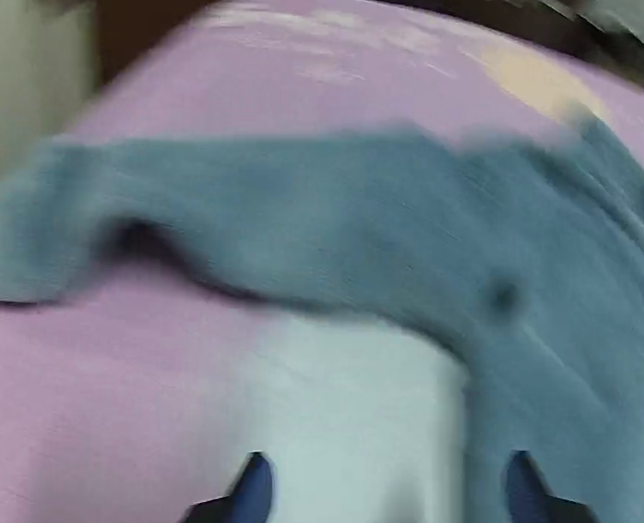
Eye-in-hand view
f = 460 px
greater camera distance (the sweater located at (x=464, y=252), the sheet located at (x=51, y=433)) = the sweater
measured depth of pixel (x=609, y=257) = 244 millimetres
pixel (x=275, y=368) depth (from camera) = 181 millimetres
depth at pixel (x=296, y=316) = 200 millimetres
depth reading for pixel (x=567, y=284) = 221 millimetres
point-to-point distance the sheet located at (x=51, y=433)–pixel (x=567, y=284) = 254 millimetres
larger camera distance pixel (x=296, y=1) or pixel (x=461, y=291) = pixel (x=296, y=1)
